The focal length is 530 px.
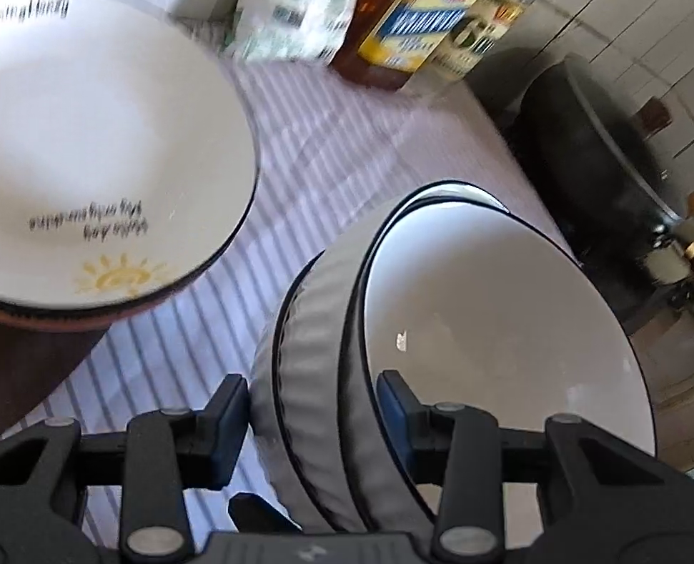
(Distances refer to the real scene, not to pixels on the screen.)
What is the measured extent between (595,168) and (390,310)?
17.74 inches

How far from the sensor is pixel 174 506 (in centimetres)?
6.8

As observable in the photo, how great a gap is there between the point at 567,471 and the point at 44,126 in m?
0.267

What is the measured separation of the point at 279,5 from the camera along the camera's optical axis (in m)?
0.346

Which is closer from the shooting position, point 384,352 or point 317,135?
point 384,352

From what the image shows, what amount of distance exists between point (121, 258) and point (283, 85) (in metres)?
0.225

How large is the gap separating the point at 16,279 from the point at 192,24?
28.0 cm

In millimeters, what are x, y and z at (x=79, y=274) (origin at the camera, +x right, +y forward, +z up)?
(-112, 205, 3)

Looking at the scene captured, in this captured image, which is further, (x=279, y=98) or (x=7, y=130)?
(x=279, y=98)

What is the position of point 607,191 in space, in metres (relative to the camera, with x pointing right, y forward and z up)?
(0.282, 0.522, 0.095)

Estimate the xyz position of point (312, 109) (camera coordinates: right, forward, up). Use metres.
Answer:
(-0.025, 0.397, 0.133)

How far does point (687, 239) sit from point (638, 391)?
479 millimetres

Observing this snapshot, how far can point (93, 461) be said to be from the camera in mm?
85

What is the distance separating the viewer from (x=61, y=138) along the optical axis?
23.5 cm

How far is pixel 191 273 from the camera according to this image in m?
0.218

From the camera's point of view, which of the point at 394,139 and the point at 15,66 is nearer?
the point at 15,66

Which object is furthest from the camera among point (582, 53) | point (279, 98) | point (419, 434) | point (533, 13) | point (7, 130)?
point (582, 53)

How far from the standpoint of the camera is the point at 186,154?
0.265 metres

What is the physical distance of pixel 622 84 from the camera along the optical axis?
880 millimetres

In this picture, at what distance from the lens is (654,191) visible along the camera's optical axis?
1.667 feet

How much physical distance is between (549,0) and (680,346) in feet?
2.744

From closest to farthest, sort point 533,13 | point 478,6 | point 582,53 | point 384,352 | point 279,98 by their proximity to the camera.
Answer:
1. point 384,352
2. point 279,98
3. point 478,6
4. point 533,13
5. point 582,53

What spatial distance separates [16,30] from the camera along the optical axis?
0.229m
